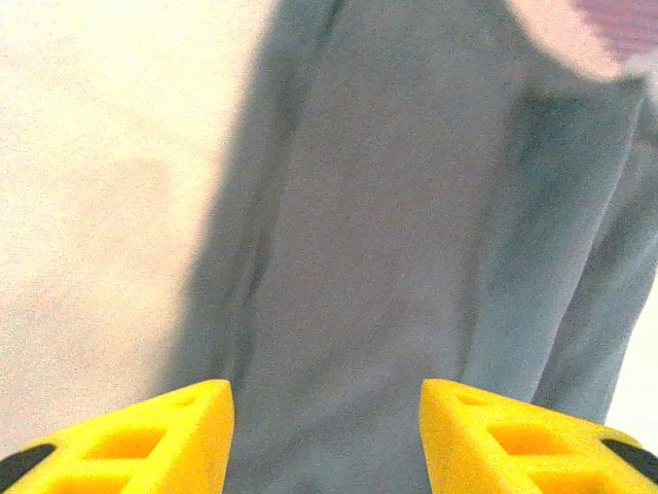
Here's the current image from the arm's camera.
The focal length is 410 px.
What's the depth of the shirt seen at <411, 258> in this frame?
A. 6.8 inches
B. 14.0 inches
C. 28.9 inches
A
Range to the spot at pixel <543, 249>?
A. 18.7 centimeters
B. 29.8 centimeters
A
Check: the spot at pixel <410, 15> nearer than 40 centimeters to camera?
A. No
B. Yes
B
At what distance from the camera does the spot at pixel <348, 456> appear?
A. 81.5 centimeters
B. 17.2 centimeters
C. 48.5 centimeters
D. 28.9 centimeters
B
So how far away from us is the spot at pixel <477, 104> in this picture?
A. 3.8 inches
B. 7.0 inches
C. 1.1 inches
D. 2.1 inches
B
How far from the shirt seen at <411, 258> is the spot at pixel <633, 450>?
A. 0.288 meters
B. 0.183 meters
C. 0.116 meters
C
